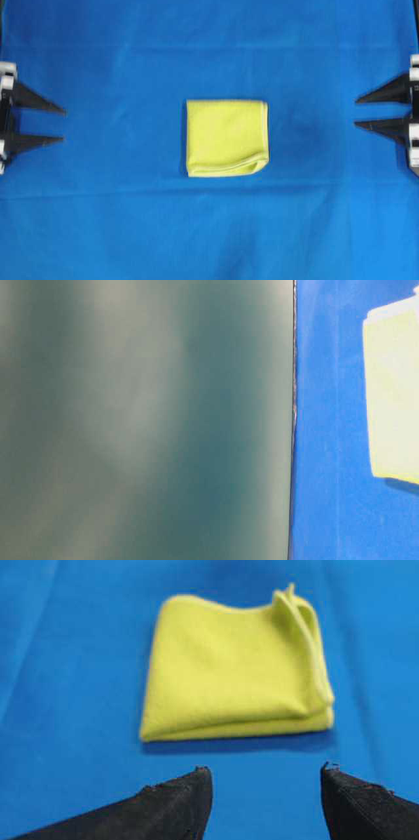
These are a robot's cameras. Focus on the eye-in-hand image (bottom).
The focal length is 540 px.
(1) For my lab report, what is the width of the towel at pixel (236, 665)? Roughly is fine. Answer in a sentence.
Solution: Edge to edge, the towel at pixel (236, 665) spans 14 cm.
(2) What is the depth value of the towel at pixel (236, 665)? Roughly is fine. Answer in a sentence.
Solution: The camera sees the towel at pixel (236, 665) at a depth of 42 cm.
